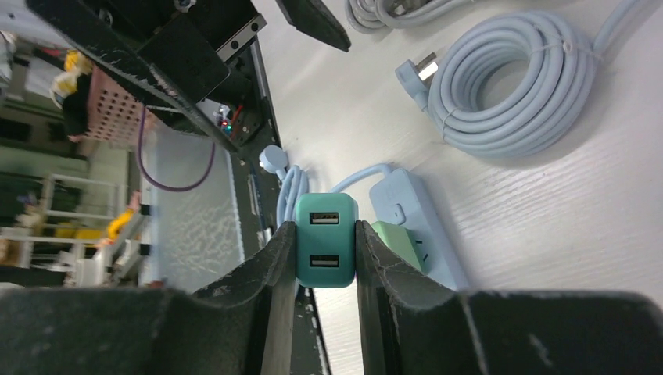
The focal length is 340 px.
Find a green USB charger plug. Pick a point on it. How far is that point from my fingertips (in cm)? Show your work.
Where the fingertips would meet: pixel (326, 226), depth: about 15.0 cm
Green USB charger plug: pixel (325, 210), depth: about 14.3 cm
Ahead = object depth - fingertip depth = 14.3 - 15.0 = -0.7 cm
Right of the fingertips: about 0.0 cm
Down from the fingertips: about -0.8 cm
Total distance = sqrt(ahead^2 + right^2 + down^2) = sqrt((-0.7)^2 + 0.0^2 + (-0.8)^2) = 1.1 cm
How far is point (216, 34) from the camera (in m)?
0.239
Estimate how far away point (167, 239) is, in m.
0.725
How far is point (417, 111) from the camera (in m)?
0.324
